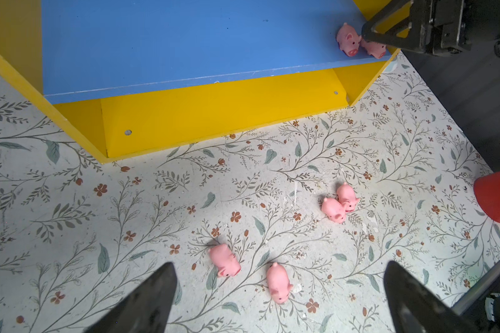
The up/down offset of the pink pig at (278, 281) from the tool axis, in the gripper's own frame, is 191 mm down.
